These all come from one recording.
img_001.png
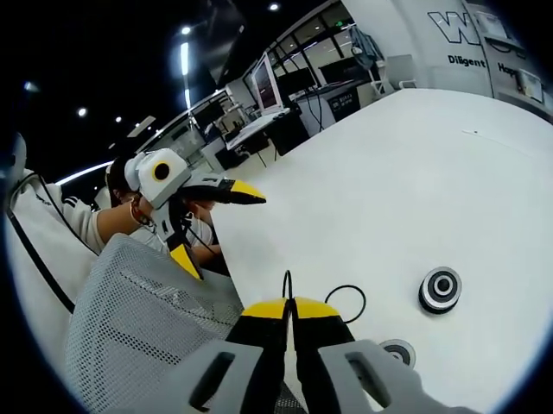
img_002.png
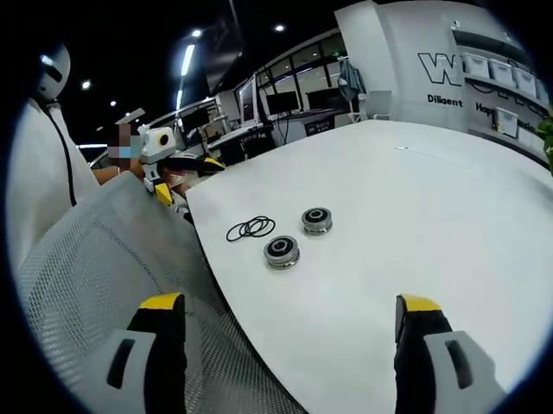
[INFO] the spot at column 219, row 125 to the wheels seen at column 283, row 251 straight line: 4.878 m.
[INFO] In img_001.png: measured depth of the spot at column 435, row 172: 0.217 m.
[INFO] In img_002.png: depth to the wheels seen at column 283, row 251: 0.203 m.
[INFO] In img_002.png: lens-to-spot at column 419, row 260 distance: 0.156 m.
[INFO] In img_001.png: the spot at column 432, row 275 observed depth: 0.116 m.
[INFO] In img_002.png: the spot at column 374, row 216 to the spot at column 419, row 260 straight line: 0.098 m.
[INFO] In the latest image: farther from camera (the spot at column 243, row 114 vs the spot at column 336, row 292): The spot at column 243, row 114.
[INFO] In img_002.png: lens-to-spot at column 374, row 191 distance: 0.292 m.
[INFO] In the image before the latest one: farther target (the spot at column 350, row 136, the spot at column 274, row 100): The spot at column 274, row 100.
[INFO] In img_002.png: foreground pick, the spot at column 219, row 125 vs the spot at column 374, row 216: The spot at column 374, row 216.
